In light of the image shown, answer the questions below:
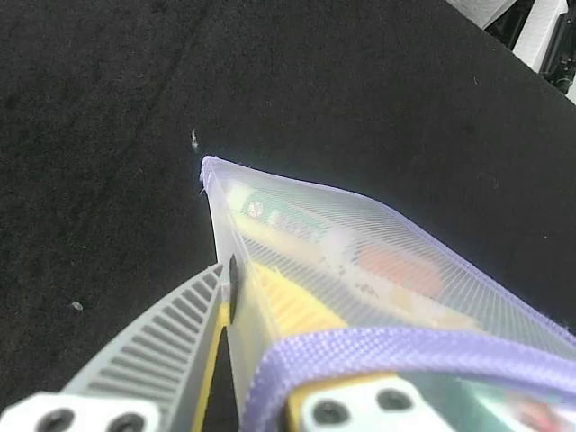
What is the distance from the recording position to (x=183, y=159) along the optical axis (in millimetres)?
246

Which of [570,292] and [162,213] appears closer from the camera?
[162,213]

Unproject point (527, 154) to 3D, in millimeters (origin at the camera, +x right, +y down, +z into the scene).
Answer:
(179, -40, 295)

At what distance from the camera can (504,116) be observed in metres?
0.290

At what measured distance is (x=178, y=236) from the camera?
24.7 centimetres

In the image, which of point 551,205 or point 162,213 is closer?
point 162,213

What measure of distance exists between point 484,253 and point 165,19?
261mm

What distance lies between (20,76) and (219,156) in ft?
0.382

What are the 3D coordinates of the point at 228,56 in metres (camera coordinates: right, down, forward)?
(-0.030, -0.094, 0.249)

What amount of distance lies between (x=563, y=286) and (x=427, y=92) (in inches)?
7.08

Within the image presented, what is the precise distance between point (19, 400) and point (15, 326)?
0.043 metres

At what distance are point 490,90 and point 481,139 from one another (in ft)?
0.115

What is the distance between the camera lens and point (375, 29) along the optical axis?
0.268 metres

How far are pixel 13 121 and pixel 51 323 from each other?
0.115 metres

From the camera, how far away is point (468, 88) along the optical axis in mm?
283

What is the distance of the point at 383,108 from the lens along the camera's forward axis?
0.890 feet

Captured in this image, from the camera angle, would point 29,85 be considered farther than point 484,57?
No

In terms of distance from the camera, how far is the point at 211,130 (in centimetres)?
24.9

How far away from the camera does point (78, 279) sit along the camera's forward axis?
23.6 centimetres

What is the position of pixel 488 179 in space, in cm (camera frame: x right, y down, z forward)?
(14.8, -2.2, 29.0)

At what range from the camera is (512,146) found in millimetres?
292
